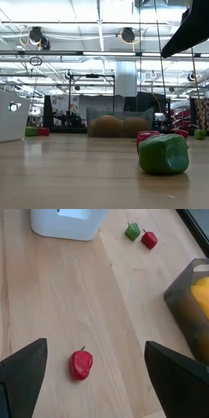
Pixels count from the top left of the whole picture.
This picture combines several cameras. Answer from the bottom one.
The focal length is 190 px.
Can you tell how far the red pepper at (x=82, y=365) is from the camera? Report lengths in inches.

9 in

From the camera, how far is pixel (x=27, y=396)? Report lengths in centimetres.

7 cm

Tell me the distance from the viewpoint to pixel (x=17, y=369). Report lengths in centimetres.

6 cm

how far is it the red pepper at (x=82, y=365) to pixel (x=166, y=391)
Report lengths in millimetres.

152 mm

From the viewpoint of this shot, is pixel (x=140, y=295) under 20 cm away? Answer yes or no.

No

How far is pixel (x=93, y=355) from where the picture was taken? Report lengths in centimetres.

26 cm

